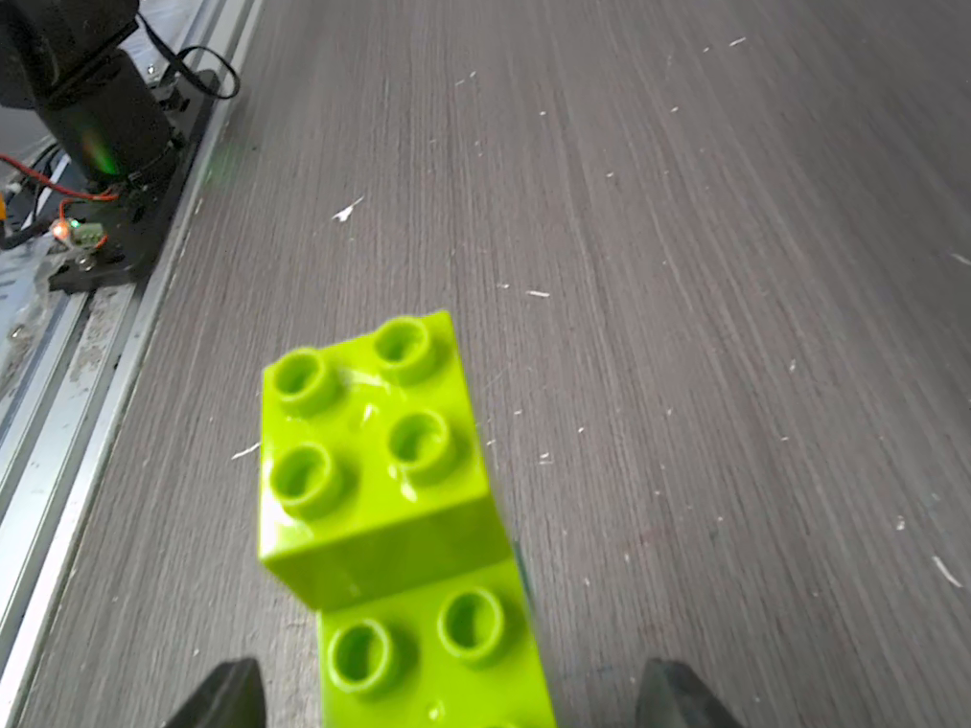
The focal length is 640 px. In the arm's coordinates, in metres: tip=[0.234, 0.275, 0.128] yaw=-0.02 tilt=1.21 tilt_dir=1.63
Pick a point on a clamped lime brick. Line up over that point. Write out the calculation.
Clamped lime brick: at (378, 508)
Spot straight below the gripper: (467, 691)
Error right in the picture ~ -0.006 m
Error up in the picture ~ 0.015 m
Picture right, in the arm's axes = (cos(yaw), sin(yaw)) = (cos(-0.02), sin(-0.02)) = (1.000, -0.020)
Picture up, in the arm's axes = (-sin(yaw), cos(yaw)) = (0.020, 1.000)
Move = error right * picture right + error up * picture up = -0.006 * (1.000, -0.020) + 0.015 * (0.020, 1.000) = (-0.006, 0.015) m
Goal = tip + move = (0.234, 0.275) + (-0.006, 0.015) = (0.228, 0.290) m
Distance to move = sqrt((-0.006)**2 + 0.015**2) = 0.016 m
Already lined up (within 0.02 m)? 0.016 < 0.02, so yes
